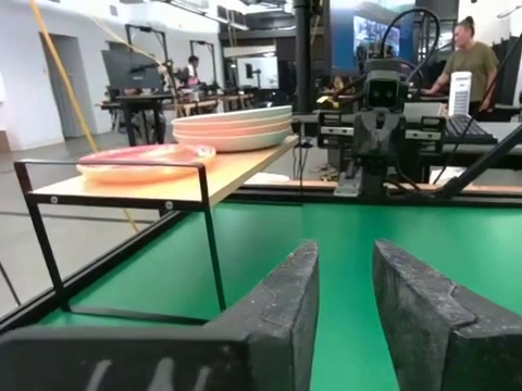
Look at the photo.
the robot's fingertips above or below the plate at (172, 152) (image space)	below
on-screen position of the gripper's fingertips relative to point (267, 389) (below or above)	above
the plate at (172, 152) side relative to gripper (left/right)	left
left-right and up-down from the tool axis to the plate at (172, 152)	left: 20.1 cm, down: 4.7 cm
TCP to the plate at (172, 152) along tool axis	36.6 cm
